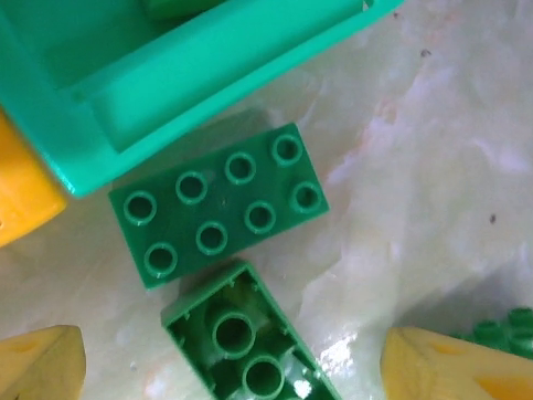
A ruler laid along the studs-up green eight-stud brick @ (219, 202) would read about 61 mm.
The studs-up green eight-stud brick @ (219, 202) measures 31 mm across.
The estimated depth of the overturned green plastic brick @ (260, 374) from the camera is 134 mm.
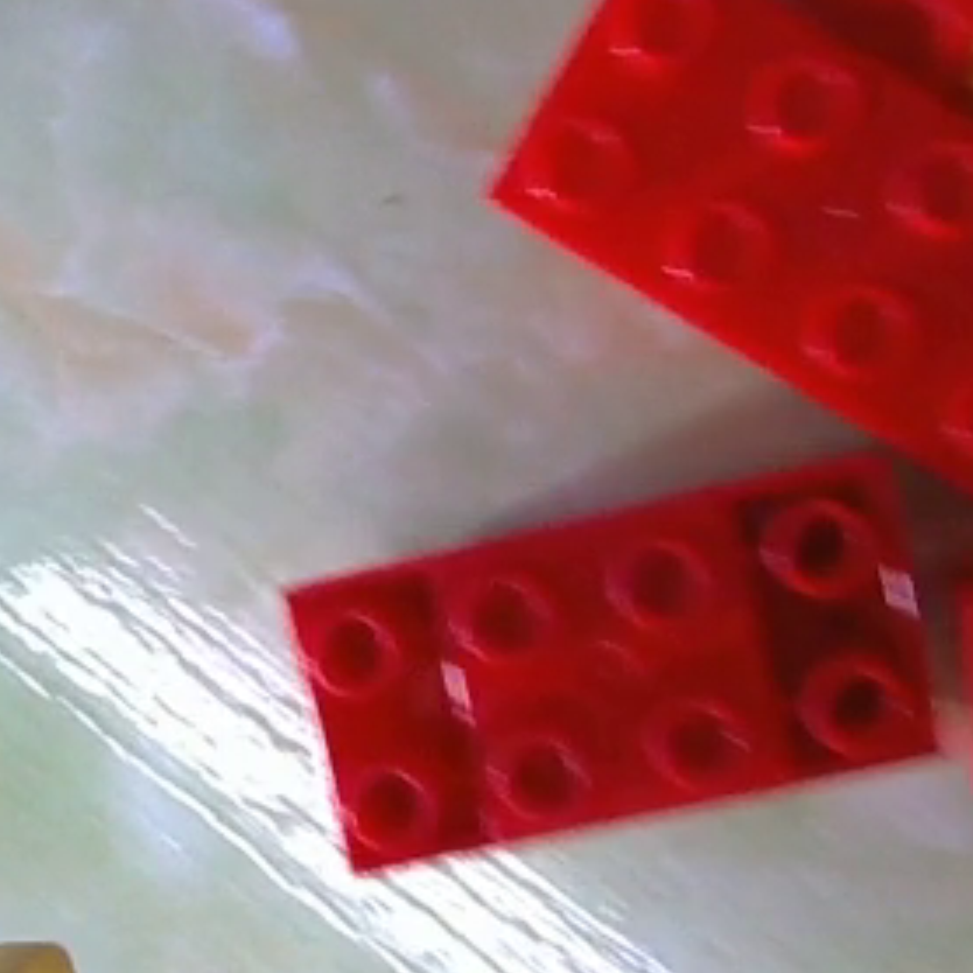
A ruler laid along the flat red lego @ (610, 666) would read about 61 mm.
The flat red lego @ (610, 666) measures 30 mm across.
The estimated depth of the flat red lego @ (610, 666) from the camera is 138 mm.
